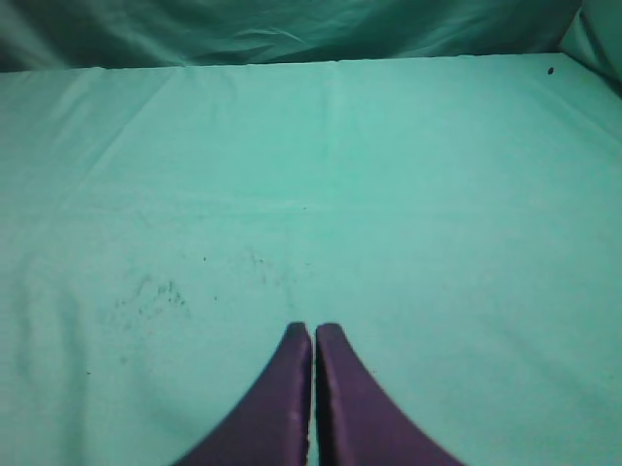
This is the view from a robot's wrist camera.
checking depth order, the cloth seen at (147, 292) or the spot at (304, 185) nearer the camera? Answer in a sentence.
Looking at the cloth seen at (147, 292) and the spot at (304, 185), the camera sits closer to the cloth seen at (147, 292).
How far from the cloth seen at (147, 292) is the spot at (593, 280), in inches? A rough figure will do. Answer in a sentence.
The Euclidean distance from the spot at (593, 280) to the cloth seen at (147, 292) measures 11 inches.
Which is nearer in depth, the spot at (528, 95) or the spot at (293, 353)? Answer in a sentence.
Of the spot at (528, 95) and the spot at (293, 353), the camera is closer to the spot at (293, 353).
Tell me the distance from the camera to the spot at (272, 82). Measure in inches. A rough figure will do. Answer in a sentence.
The depth of the spot at (272, 82) is 23 inches.
